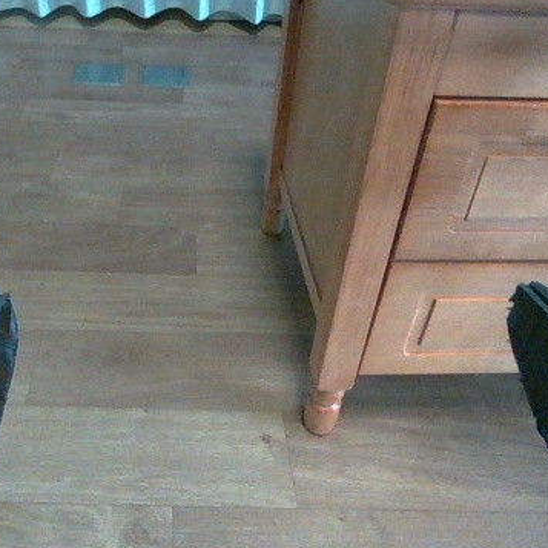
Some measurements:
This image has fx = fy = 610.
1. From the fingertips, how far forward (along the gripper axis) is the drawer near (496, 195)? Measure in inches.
Counting only the direction the gripper points, the drawer near (496, 195) is ahead of the jaw tips by 13 inches.
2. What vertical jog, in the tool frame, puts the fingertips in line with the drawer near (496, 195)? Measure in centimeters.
The gripper's vertical error to the drawer near (496, 195), expressed in its own frame, is 18 centimeters down.
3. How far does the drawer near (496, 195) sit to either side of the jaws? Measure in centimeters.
Relative to the jaws, the side-to-side position of the drawer near (496, 195) is 23 centimeters right.
